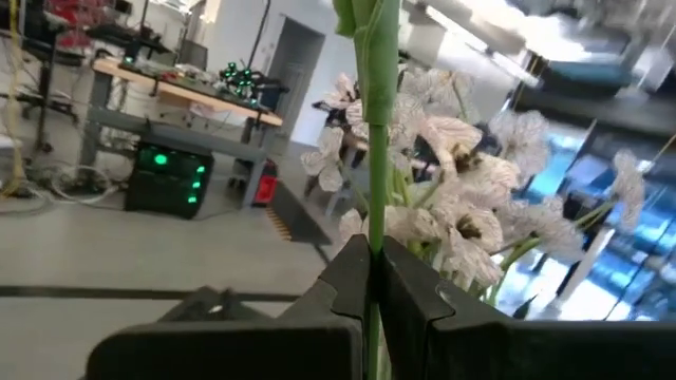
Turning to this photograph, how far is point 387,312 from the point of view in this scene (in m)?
0.09

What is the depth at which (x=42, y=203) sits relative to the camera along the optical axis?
209.6cm

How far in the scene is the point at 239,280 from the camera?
2.13 meters

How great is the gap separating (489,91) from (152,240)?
4.25 m

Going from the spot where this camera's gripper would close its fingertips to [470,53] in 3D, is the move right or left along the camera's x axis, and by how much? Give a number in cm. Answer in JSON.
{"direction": "right", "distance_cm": 168.4}

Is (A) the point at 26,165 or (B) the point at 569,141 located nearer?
(A) the point at 26,165

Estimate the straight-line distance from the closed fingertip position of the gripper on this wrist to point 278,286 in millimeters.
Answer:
2234

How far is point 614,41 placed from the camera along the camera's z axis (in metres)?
3.80

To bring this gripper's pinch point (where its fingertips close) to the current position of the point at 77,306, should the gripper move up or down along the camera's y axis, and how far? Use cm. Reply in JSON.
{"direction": "down", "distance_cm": 47.6}

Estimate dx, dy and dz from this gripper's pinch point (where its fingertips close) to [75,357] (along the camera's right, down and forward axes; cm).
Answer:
(-100.0, 59.1, 114.9)

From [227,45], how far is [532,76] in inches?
149.05

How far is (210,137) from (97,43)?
3.711 feet

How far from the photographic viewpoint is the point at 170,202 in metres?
2.54

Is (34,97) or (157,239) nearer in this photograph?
(157,239)

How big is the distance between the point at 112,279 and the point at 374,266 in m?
2.04

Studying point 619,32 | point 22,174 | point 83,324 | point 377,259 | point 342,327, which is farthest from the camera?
point 619,32

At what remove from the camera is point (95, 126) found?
2.39 metres

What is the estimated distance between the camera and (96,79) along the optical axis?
2.29m

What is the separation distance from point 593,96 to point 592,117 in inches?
10.13

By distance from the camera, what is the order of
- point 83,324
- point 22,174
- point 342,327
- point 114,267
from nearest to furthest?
point 342,327
point 83,324
point 114,267
point 22,174

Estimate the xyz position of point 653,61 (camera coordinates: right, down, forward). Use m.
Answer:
(3.393, -1.435, 3.686)

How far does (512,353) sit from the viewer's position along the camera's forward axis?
36 mm

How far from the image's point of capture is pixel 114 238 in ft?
6.69

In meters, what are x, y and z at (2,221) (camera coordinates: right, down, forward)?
(-1.815, 0.148, 1.814)

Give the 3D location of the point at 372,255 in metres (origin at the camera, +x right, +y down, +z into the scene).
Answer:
(0.008, 0.017, 0.092)

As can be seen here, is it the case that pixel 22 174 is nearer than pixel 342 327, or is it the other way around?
pixel 342 327

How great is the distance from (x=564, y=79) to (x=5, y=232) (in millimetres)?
5375
